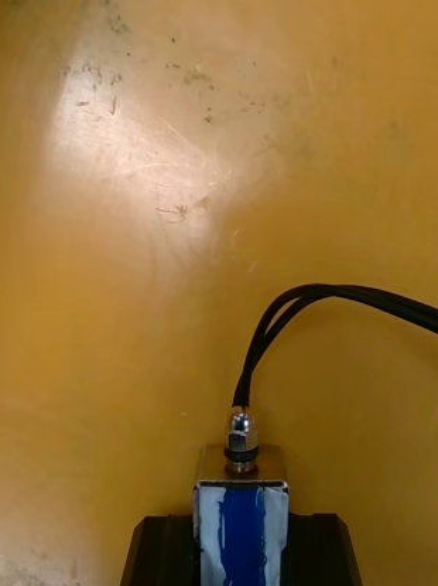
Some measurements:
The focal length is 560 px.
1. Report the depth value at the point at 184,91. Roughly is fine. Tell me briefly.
Along the camera's viewing axis, the point at 184,91 is 10 cm out.
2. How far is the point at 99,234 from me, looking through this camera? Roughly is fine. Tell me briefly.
The point at 99,234 lies at roughly 11 cm from the camera.
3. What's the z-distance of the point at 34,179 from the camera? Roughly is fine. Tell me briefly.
The distance between the lens and the point at 34,179 is 11 cm.
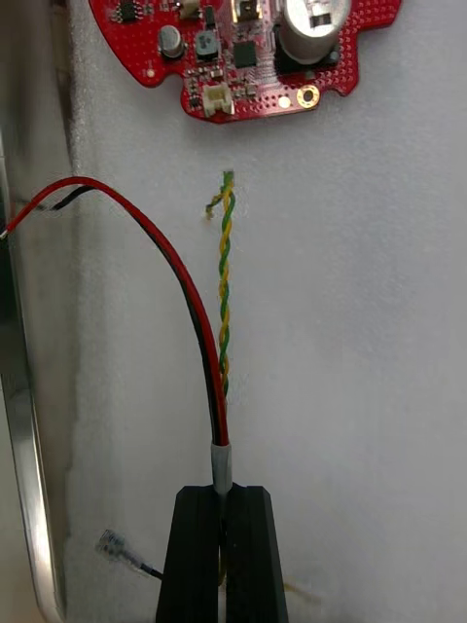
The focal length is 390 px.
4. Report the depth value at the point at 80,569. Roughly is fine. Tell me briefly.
Along the camera's viewing axis, the point at 80,569 is 15 cm out.
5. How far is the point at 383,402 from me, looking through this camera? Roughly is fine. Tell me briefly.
The point at 383,402 lies at roughly 13 cm from the camera.
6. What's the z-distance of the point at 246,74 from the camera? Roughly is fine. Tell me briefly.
The distance between the lens and the point at 246,74 is 11 cm.
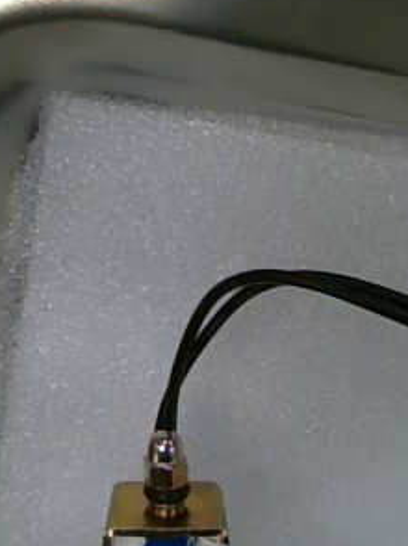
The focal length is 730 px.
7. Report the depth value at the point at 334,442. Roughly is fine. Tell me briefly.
Along the camera's viewing axis, the point at 334,442 is 12 cm out.
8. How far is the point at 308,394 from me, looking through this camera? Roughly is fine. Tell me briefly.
The point at 308,394 lies at roughly 12 cm from the camera.
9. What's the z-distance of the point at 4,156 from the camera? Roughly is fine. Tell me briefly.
The distance between the lens and the point at 4,156 is 10 cm.
